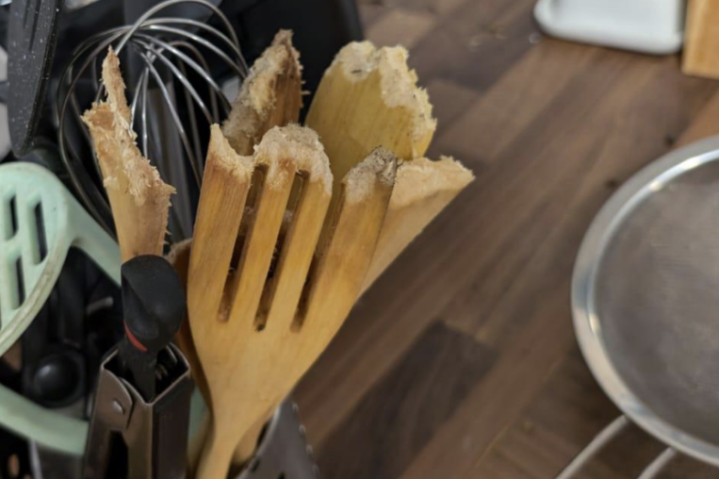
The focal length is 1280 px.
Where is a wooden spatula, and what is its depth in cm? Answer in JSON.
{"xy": [273, 275], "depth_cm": 43.4}
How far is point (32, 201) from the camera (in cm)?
49.0
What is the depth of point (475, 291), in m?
0.67
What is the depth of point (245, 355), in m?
0.44
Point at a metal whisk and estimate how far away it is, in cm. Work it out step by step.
Pixel: (160, 97)
Edges: (95, 217), (205, 2)
Span in pixels = √((205 - 95)² + (217 - 2)²) = 242 px
Real span ≈ 9.8 cm
Distance from the camera = focal length × real span / span in pixels = 1280 × 9.8 / 242 = 51.8 cm
